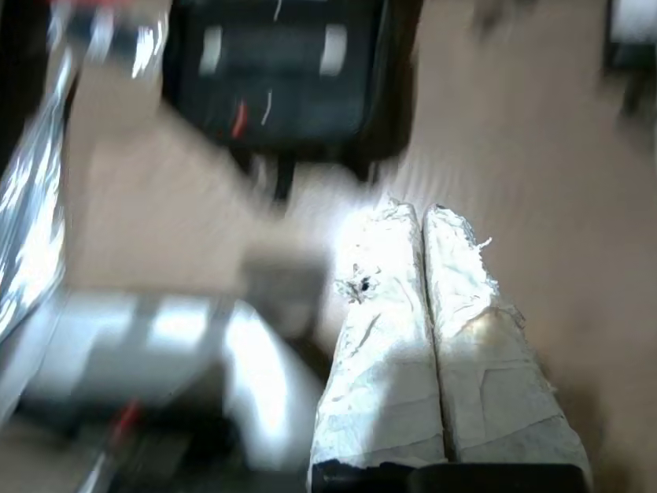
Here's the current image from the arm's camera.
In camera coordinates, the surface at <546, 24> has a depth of 31 inches.
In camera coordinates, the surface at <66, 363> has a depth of 24 inches.
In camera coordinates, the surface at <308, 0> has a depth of 28 inches.
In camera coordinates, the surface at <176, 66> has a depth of 29 inches.
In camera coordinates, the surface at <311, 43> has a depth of 27 inches.
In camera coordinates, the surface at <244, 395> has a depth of 23 inches.
